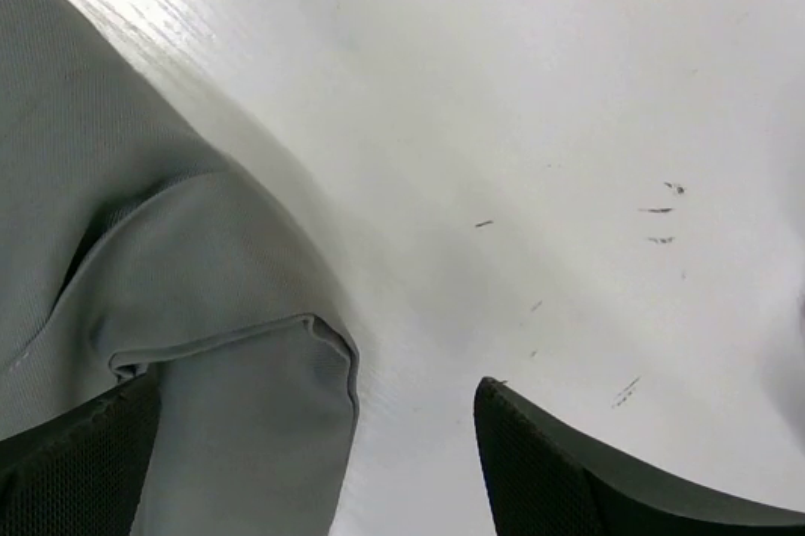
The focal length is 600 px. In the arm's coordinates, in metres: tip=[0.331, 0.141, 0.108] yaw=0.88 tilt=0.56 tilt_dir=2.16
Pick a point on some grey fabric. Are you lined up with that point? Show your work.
Grey fabric: at (50, 242)
Where the gripper would land: (296, 327)
Offset right in the picture ~ -0.072 m
Offset up in the picture ~ 0.029 m
Picture right, in the arm's axes = (cos(yaw), sin(yaw)) = (cos(0.88), sin(0.88)) = (0.637, 0.771)
Picture up, in the arm's axes = (-sin(yaw), cos(yaw)) = (-0.771, 0.637)
Move = offset right * picture right + offset up * picture up = -0.072 * (0.637, 0.771) + 0.029 * (-0.771, 0.637) = (-0.068, -0.037) m
Goal = tip + move = (0.331, 0.141) + (-0.068, -0.037) = (0.263, 0.104) m
Distance to move = sqrt((-0.068)**2 + (-0.037)**2) = 0.077 m
Lined up (within 0.02 m)? 0.077 >= 0.02, so no
